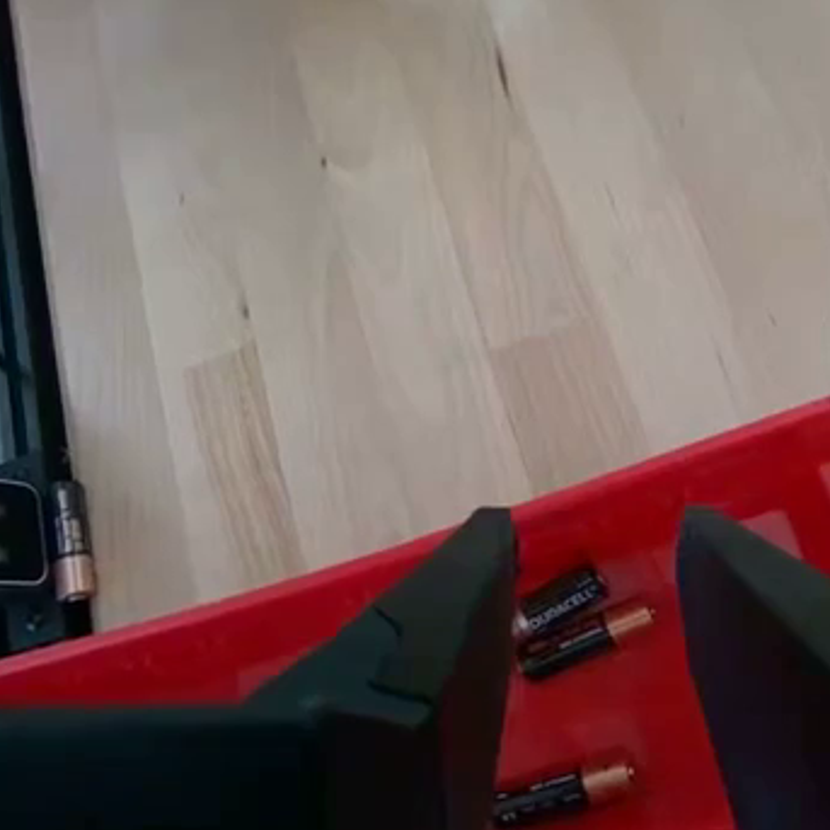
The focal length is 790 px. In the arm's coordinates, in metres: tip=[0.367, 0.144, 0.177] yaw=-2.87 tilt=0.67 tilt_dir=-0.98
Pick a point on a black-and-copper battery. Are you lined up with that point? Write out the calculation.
Black-and-copper battery: pixel (560, 797)
Where the gripper would land if it went straight down: (681, 600)
Error right in the image ~ -0.042 m
Error up in the image ~ -0.065 m
Image right, in the arm's axes = (cos(yaw), sin(yaw)) = (cos(-2.87), sin(-2.87)) = (-0.963, -0.268)
Image up, in the arm's axes = (-sin(yaw), cos(yaw)) = (0.268, -0.963)
Move = error right * image right + error up * image up = -0.042 * (-0.963, -0.268) + (-0.065) * (0.268, -0.963) = (0.023, 0.074) m
Target = tip + move = (0.367, 0.144) + (0.023, 0.074) = (0.390, 0.218) m
Distance to move = sqrt(0.023**2 + 0.074**2) = 0.077 m
Lined up (within 0.02 m)? 0.077 >= 0.02, so no
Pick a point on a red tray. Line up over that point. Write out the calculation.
Red tray: pixel (581, 715)
Where the gripper would land if it went straight down: (681, 600)
Error right in the image ~ -0.036 m
Error up in the image ~ -0.039 m
Image right, in the arm's axes = (cos(yaw), sin(yaw)) = (cos(-2.87), sin(-2.87)) = (-0.963, -0.268)
Image up, in the arm's axes = (-sin(yaw), cos(yaw)) = (0.268, -0.963)
Move = error right * image right + error up * image up = -0.036 * (-0.963, -0.268) + (-0.039) * (0.268, -0.963) = (0.024, 0.047) m
Target = tip + move = (0.367, 0.144) + (0.024, 0.047) = (0.391, 0.191) m
Distance to move = sqrt(0.024**2 + 0.047**2) = 0.053 m
Lined up before the move (within 0.02 m)? 0.053 >= 0.02, so no
